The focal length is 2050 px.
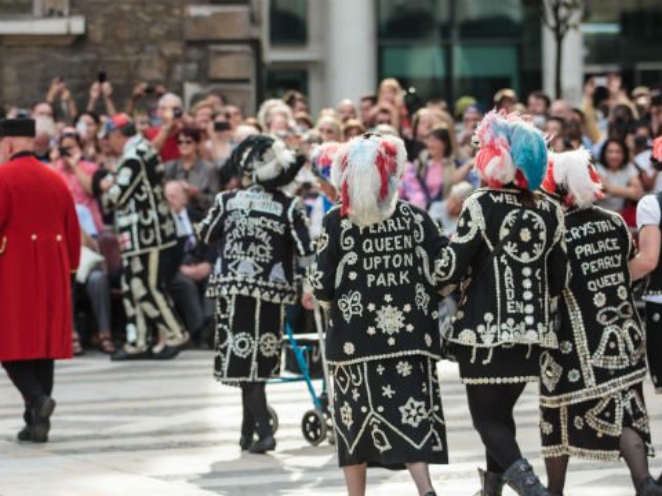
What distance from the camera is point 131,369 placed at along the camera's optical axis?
16.4m

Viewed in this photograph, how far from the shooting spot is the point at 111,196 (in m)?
16.9

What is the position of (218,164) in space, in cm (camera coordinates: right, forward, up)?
(-102, 1850, 76)

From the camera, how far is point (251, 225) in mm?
11236

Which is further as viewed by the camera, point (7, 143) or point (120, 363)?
point (120, 363)

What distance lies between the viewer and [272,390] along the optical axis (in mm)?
14518

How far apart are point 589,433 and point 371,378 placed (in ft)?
3.50

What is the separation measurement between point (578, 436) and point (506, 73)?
34.8 m

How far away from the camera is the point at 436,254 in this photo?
8588mm

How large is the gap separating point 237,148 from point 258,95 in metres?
13.1

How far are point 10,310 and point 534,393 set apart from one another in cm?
413

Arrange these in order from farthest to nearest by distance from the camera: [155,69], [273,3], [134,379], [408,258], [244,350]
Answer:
1. [273,3]
2. [155,69]
3. [134,379]
4. [244,350]
5. [408,258]

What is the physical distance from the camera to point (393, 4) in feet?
143

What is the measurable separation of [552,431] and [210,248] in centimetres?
921

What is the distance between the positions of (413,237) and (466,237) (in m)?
0.25

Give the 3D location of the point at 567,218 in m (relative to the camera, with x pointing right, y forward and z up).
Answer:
(1.04, 8.99, 0.13)

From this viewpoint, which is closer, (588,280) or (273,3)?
(588,280)

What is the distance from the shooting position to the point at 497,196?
851 centimetres

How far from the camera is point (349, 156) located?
8.55 metres

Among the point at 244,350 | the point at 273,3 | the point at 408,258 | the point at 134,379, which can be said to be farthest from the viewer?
the point at 273,3

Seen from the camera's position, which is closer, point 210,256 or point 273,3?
point 210,256

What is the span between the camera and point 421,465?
8477 mm

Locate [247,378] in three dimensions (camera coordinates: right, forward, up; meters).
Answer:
(-0.46, 11.35, -0.72)
